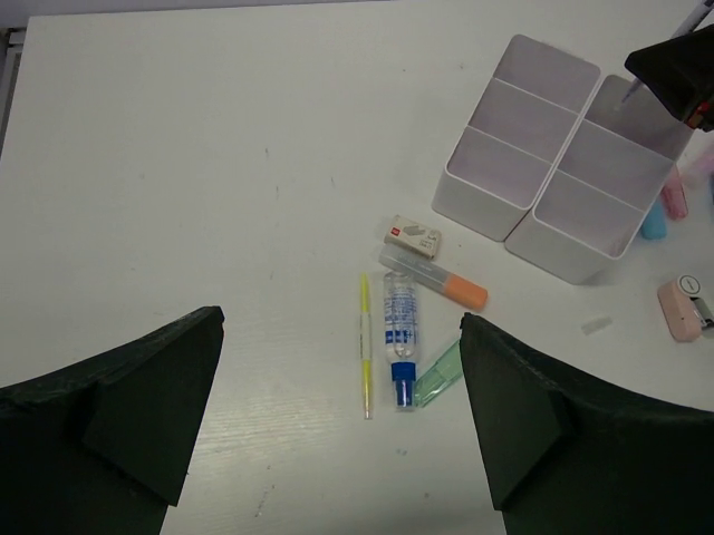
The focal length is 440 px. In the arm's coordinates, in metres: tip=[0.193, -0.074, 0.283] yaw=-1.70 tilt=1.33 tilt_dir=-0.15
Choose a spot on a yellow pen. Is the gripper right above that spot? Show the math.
Yellow pen: at (365, 326)
Going straight down, the gripper lands at: (325, 420)
Gap right in the picture ≈ 0.037 m
Gap up in the picture ≈ 0.090 m
Picture right, in the arm's axes = (cos(yaw), sin(yaw)) = (cos(-1.70), sin(-1.70)) = (-0.129, -0.992)
Picture up, in the arm's axes = (-sin(yaw), cos(yaw)) = (0.992, -0.129)
Move = gap right × picture right + gap up × picture up = 0.037 × (-0.129, -0.992) + 0.090 × (0.992, -0.129) = (0.085, -0.048) m
New position = tip + move = (0.193, -0.074) + (0.085, -0.048) = (0.278, -0.122) m
Distance to move = √(0.085² + (-0.048)²) = 0.098 m
Lined up (within 0.02 m)? 0.098 ≥ 0.02, so no
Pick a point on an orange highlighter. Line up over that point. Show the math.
Orange highlighter: at (397, 259)
Going straight down, the gripper lands at: (325, 420)
Gap right in the picture ≈ 0.069 m
Gap up in the picture ≈ 0.159 m
Picture right, in the arm's axes = (cos(yaw), sin(yaw)) = (cos(-1.70), sin(-1.70)) = (-0.129, -0.992)
Picture up, in the arm's axes = (-sin(yaw), cos(yaw)) = (0.992, -0.129)
Move = gap right × picture right + gap up × picture up = 0.069 × (-0.129, -0.992) + 0.159 × (0.992, -0.129) = (0.149, -0.089) m
New position = tip + move = (0.193, -0.074) + (0.149, -0.089) = (0.342, -0.163) m
Distance to move = √(0.149² + (-0.089)²) = 0.174 m
Lined up before moving (within 0.02 m)? 0.174 ≥ 0.02, so no
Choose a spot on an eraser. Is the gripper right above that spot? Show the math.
Eraser: at (409, 234)
Going straight down, the gripper lands at: (325, 420)
Gap right in the picture ≈ 0.082 m
Gap up in the picture ≈ 0.188 m
Picture right, in the arm's axes = (cos(yaw), sin(yaw)) = (cos(-1.70), sin(-1.70)) = (-0.129, -0.992)
Picture up, in the arm's axes = (-sin(yaw), cos(yaw)) = (0.992, -0.129)
Move = gap right × picture right + gap up × picture up = 0.082 × (-0.129, -0.992) + 0.188 × (0.992, -0.129) = (0.176, -0.106) m
New position = tip + move = (0.193, -0.074) + (0.176, -0.106) = (0.369, -0.180) m
Distance to move = √(0.176² + (-0.106)²) = 0.205 m
Lined up (within 0.02 m)? 0.205 ≥ 0.02, so no
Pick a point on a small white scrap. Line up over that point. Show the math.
Small white scrap: at (604, 322)
Going straight down, the gripper lands at: (325, 420)
Gap right in the picture ≈ 0.288 m
Gap up in the picture ≈ 0.102 m
Picture right, in the arm's axes = (cos(yaw), sin(yaw)) = (cos(-1.70), sin(-1.70)) = (-0.129, -0.992)
Picture up, in the arm's axes = (-sin(yaw), cos(yaw)) = (0.992, -0.129)
Move = gap right × picture right + gap up × picture up = 0.288 × (-0.129, -0.992) + 0.102 × (0.992, -0.129) = (0.064, -0.299) m
New position = tip + move = (0.193, -0.074) + (0.064, -0.299) = (0.257, -0.373) m
Distance to move = √(0.064² + (-0.299)²) = 0.306 m
Lined up before moving (within 0.02 m)? 0.306 ≥ 0.02, so no
